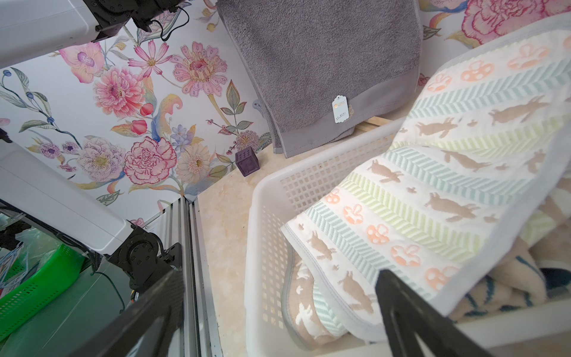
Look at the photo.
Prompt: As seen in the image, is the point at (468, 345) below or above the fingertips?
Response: The point at (468, 345) appears below the fingertips in the image.

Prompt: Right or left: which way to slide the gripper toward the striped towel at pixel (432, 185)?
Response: From what I can see, right.

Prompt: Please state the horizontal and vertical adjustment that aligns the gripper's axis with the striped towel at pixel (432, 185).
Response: It's 0.173m right and 0.027m down.

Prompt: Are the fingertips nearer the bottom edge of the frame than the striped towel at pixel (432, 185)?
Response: Yes.

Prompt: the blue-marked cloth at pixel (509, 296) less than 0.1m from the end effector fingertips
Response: No

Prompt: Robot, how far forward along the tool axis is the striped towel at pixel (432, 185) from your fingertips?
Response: 0.135m or so.

